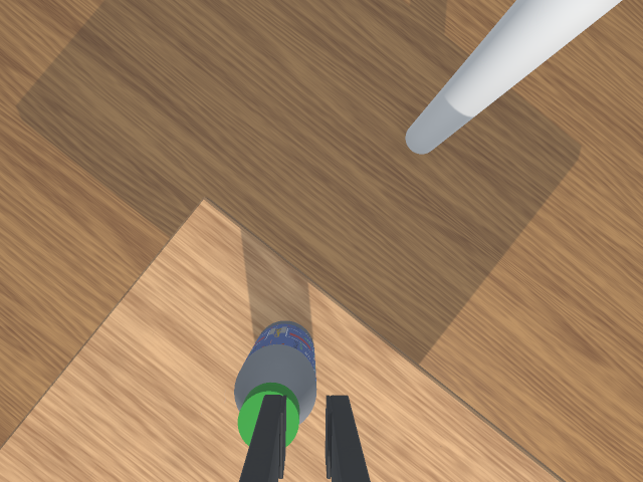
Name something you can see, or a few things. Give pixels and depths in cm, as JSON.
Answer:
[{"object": "bottle", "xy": [277, 375], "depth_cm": 21.9}]

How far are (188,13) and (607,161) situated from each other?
4.091 ft

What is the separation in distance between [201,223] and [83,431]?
194mm

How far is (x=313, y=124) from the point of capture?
111.9 centimetres

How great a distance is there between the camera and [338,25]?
1.12m

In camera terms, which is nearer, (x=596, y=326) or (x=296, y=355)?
(x=296, y=355)

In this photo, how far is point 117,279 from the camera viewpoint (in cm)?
109.4

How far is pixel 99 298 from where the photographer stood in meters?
1.09

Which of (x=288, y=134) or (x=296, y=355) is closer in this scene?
(x=296, y=355)

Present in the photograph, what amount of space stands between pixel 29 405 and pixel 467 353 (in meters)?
1.20

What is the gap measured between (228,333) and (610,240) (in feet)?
3.96

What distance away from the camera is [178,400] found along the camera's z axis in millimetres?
331

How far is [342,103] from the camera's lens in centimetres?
112.2

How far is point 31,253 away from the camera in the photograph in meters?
1.09

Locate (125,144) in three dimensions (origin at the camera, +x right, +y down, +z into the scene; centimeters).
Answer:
(-53.7, -26.5, 110.1)

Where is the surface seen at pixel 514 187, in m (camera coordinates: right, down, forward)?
(0.545, -0.151, 1.134)

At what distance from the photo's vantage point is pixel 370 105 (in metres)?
1.12
